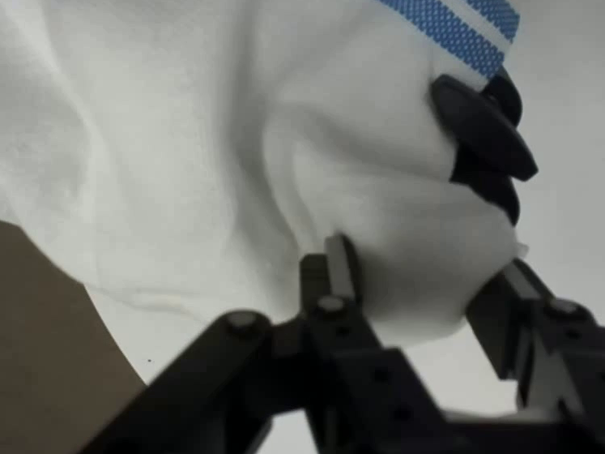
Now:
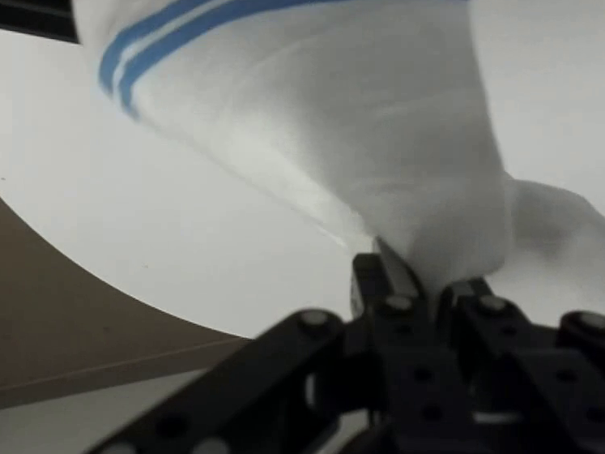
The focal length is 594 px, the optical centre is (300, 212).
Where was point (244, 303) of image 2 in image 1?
out of view
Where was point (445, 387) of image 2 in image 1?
on the gripper
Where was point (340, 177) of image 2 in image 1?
moved
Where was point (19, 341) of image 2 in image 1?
out of view
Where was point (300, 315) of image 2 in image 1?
on the gripper
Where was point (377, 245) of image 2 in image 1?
on the gripper
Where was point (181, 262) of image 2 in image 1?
out of view
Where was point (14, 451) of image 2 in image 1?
out of view
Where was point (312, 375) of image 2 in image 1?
on the gripper
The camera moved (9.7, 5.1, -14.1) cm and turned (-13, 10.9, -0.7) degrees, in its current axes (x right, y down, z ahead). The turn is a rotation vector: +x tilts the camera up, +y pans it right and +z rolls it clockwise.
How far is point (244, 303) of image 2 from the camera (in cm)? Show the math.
Same point in image 1: out of view, so can't triangulate
Depth by eye ≈ 82.3 cm
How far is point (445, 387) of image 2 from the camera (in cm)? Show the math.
Same point in image 1: it moves with the camera, so can't triangulate
Depth by eye ≈ 9.5 cm
